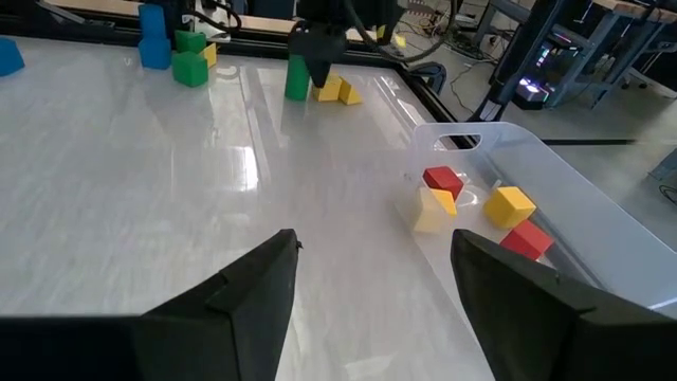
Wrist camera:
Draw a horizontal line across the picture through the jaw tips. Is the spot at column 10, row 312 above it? nope
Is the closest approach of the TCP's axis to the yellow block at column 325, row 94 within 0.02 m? nope
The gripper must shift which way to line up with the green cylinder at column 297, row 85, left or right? left
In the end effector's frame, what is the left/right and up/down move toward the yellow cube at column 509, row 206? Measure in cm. right 15.8 cm, down 7.8 cm
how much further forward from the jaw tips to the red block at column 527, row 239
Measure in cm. roughly 17.0 cm
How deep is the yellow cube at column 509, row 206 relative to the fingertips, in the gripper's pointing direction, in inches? roughly 8.5 in
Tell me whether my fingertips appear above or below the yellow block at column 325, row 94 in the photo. below
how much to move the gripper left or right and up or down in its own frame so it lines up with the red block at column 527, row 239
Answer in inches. right 6.1 in, down 3.5 in
